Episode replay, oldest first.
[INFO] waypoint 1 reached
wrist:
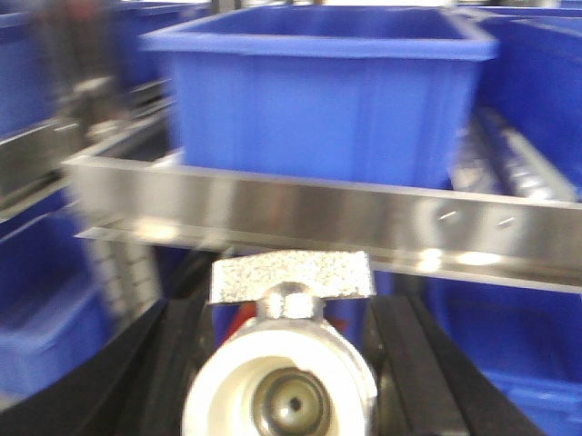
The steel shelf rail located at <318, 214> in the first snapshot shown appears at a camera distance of 491 millimetres.
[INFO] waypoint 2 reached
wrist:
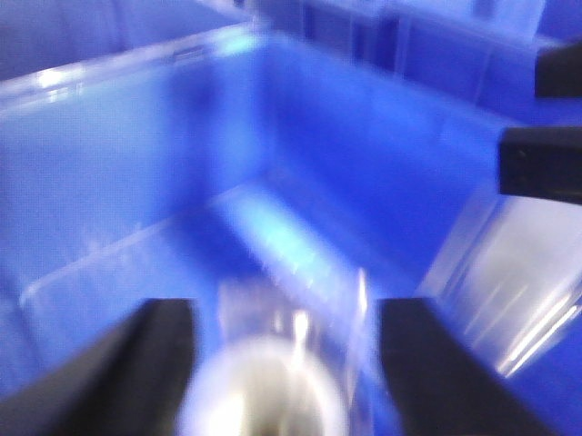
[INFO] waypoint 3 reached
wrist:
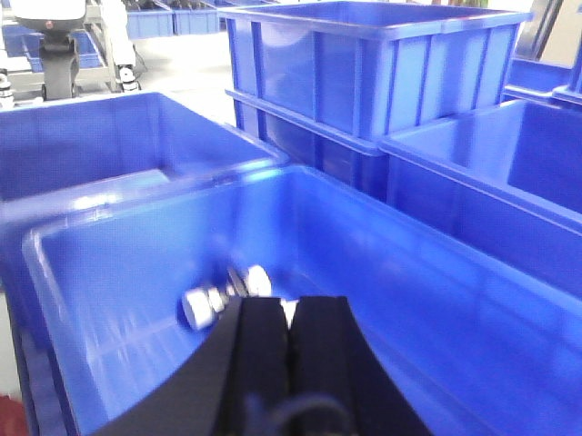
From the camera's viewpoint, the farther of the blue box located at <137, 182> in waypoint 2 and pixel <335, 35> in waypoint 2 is pixel <335, 35> in waypoint 2.
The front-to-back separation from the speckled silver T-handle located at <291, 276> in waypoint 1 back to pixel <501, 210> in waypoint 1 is 331 millimetres.
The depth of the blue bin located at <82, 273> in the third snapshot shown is 469 millimetres.
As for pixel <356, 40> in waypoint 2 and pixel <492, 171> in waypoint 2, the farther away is pixel <356, 40> in waypoint 2.
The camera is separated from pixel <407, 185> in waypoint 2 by 357 millimetres.
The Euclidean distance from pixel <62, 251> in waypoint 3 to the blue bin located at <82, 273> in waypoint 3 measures 33 millimetres.
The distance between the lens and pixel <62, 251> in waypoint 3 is 453 millimetres.
